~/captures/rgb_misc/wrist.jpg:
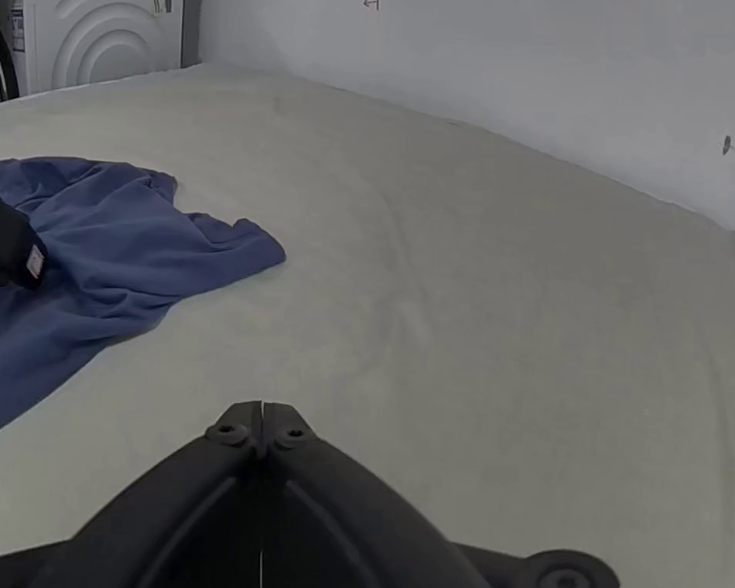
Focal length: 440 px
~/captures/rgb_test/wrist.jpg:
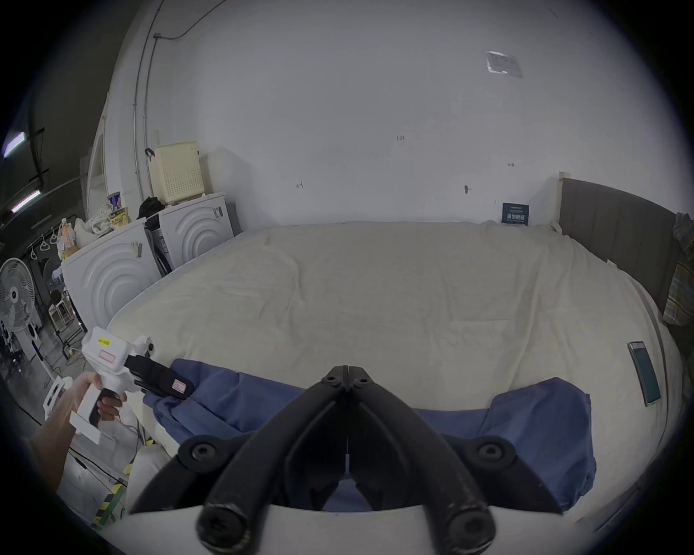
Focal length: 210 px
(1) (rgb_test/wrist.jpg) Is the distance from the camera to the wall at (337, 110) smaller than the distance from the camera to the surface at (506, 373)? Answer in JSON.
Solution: {"estimate": false}
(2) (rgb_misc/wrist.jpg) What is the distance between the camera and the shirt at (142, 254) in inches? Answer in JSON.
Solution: {"estimate_in": 12.5}
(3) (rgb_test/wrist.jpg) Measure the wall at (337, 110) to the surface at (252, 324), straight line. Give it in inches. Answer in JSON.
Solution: {"estimate_in": 46.3}
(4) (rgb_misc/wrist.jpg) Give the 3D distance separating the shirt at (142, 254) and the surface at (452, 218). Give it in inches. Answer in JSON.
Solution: {"estimate_in": 14.1}
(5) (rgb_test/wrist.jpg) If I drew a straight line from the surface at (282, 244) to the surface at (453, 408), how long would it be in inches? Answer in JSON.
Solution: {"estimate_in": 34.2}
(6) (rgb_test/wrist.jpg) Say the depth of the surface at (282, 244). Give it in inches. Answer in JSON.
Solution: {"estimate_in": 35.1}
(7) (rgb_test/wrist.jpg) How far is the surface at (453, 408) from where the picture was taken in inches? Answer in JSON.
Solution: {"estimate_in": 8.0}
